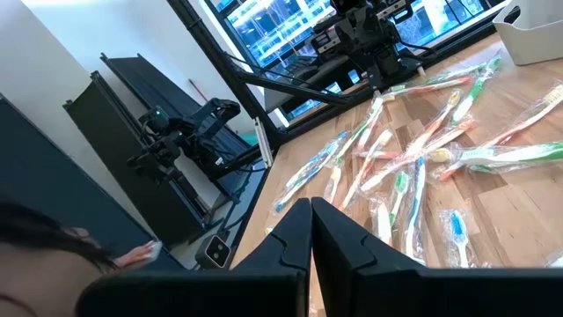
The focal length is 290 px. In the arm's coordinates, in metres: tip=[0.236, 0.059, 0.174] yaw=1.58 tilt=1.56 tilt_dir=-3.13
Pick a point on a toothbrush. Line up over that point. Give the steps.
Toothbrush: at (460, 239)
Spot straight below the gripper: below the image
Error right in the image ≈ 0.065 m
Error up in the image ≈ 0.134 m
Image right, in the arm's axes = (cos(yaw), sin(yaw)) = (cos(1.58), sin(1.58)) = (-0.009, 1.000)
Image up, in the arm's axes = (-sin(yaw), cos(yaw)) = (-1.000, -0.009)
Move = error right * image right + error up * image up = 0.065 * (-0.009, 1.000) + 0.134 * (-1.000, -0.009) = (-0.135, 0.064) m
New position = tip + move = (0.236, 0.059) + (-0.135, 0.064) = (0.101, 0.123) m
Length of the move = sqrt((-0.135)^2 + 0.064^2) = 0.149 m
Lined up to begin with (within 0.02 m)? 0.149 >= 0.02, so no
